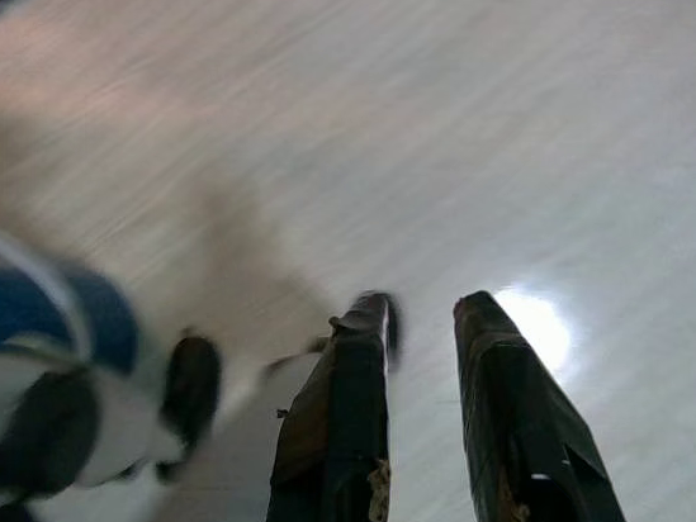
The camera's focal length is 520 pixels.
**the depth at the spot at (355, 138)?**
66.3 cm.

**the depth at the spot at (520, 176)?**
63.6 cm.

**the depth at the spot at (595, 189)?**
62.6 cm.

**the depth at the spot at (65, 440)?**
36.0 cm.

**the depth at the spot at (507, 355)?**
7.6 cm.

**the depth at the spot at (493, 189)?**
63.8 cm.

